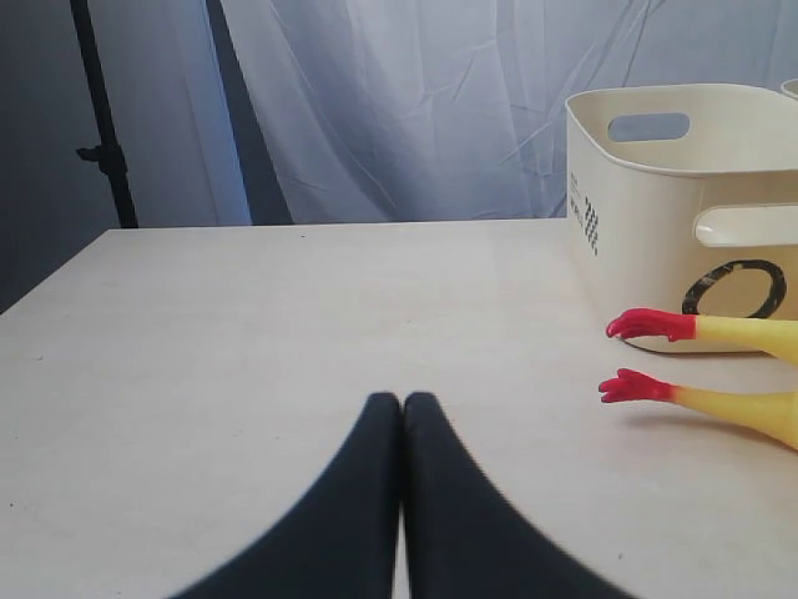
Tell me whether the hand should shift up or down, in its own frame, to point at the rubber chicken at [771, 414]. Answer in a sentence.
In gripper coordinates, the vertical direction toward the rubber chicken at [771, 414] is down.
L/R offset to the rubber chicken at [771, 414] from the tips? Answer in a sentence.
Compared with the fingertips, the rubber chicken at [771, 414] sits off to the side by 8.2 in right.
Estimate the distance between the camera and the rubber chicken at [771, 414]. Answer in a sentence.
Judging by eye, the rubber chicken at [771, 414] is 13.7 in from the camera.
